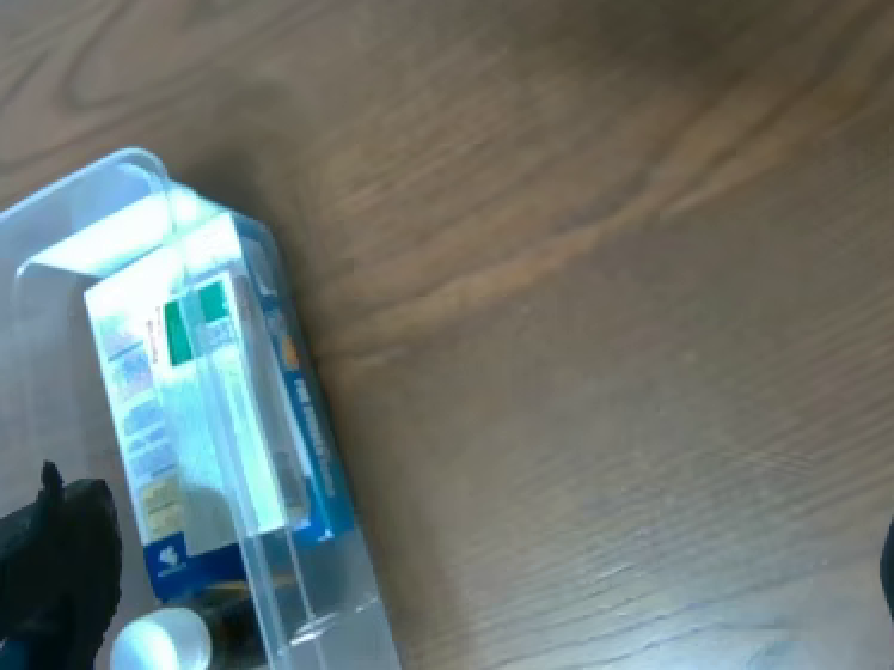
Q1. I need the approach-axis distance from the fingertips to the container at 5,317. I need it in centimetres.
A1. 25.9 centimetres

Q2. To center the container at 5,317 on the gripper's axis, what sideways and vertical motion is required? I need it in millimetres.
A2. 244 millimetres to the left / 109 millimetres down

